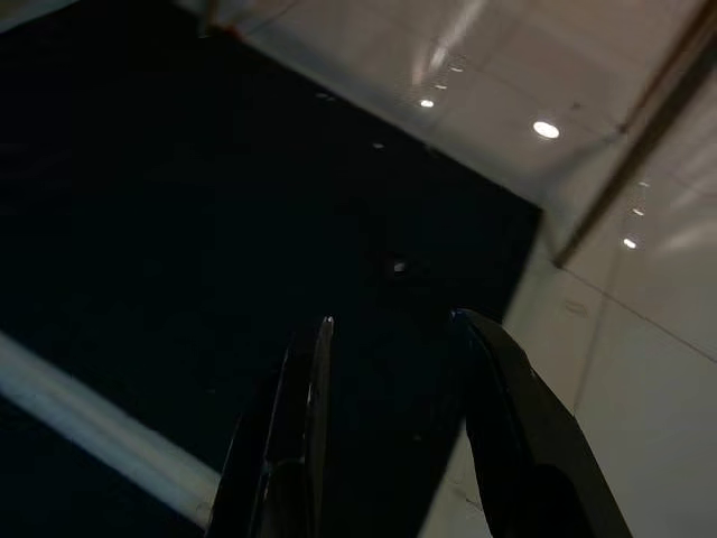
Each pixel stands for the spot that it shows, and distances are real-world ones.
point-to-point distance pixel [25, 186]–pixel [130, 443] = 52.9 cm
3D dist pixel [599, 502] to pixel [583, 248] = 117.1 cm
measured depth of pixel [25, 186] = 84.5 cm
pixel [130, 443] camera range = 66.0 cm
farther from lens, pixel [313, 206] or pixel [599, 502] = pixel [313, 206]
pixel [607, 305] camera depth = 104.4 cm
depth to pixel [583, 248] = 111.0 cm
